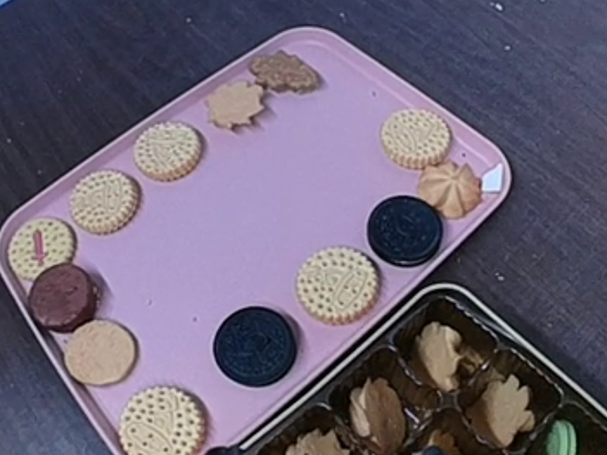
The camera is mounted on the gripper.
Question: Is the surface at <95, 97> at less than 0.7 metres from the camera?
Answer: yep

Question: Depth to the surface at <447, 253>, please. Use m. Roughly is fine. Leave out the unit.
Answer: 0.34

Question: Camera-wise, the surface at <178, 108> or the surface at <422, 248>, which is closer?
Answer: surface at <422, 248>

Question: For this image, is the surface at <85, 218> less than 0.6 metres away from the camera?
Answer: yep

